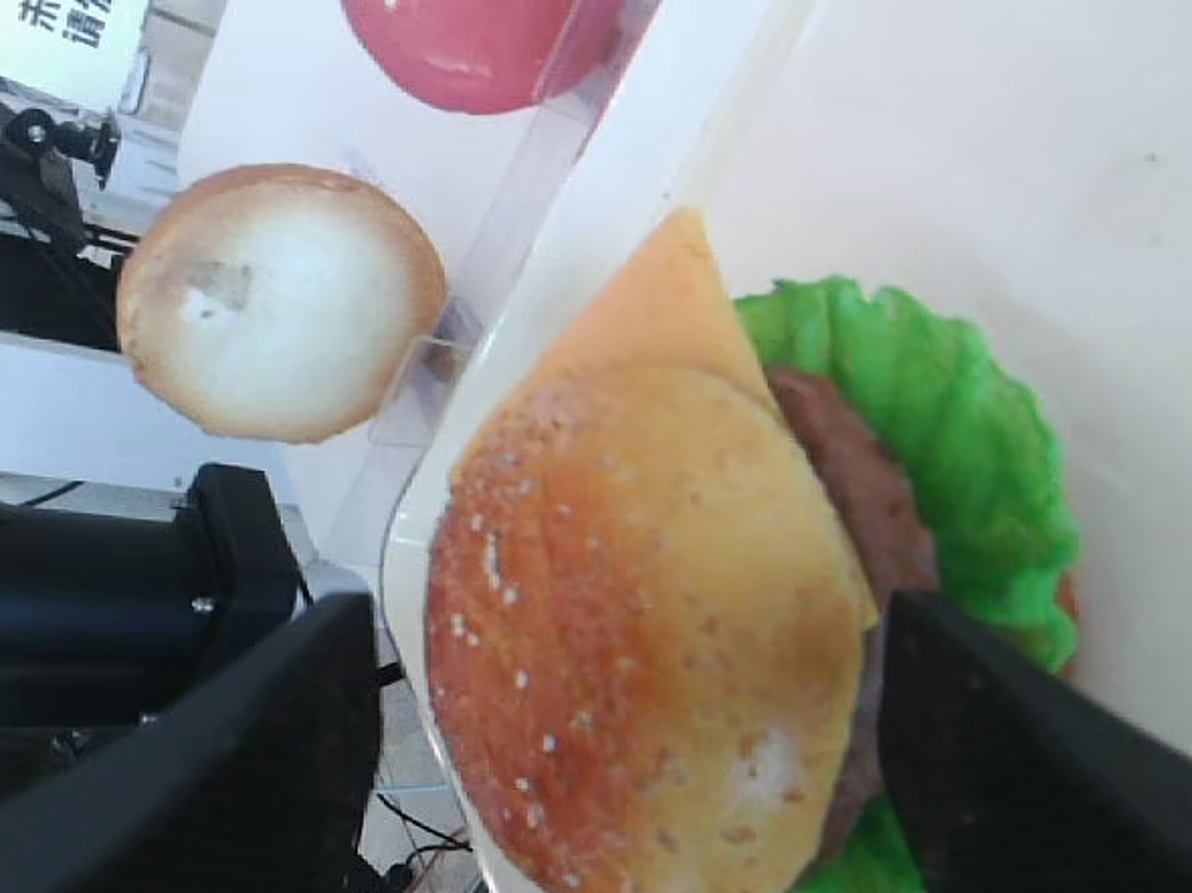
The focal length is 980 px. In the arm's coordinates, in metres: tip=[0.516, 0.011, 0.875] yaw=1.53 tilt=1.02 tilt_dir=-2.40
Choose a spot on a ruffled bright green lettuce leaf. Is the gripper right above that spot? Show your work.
Ruffled bright green lettuce leaf: at (970, 435)
Going straight down, the gripper lands at: (729, 662)
Offset right in the picture ≈ 0.016 m
Offset up in the picture ≈ 0.037 m
Picture right, in the arm's axes = (cos(yaw), sin(yaw)) = (cos(1.53), sin(1.53)) = (0.041, 0.999)
Picture up, in the arm's axes = (-sin(yaw), cos(yaw)) = (-0.999, 0.041)
Move = offset right × picture right + offset up × picture up = 0.016 × (0.041, 0.999) + 0.037 × (-0.999, 0.041) = (-0.036, 0.018) m
New position = tip + move = (0.516, 0.011) + (-0.036, 0.018) = (0.480, 0.029) m
Length of the move = √((-0.036)² + 0.018²) = 0.040 m
Lined up (within 0.02 m)? 0.040 ≥ 0.02, so no
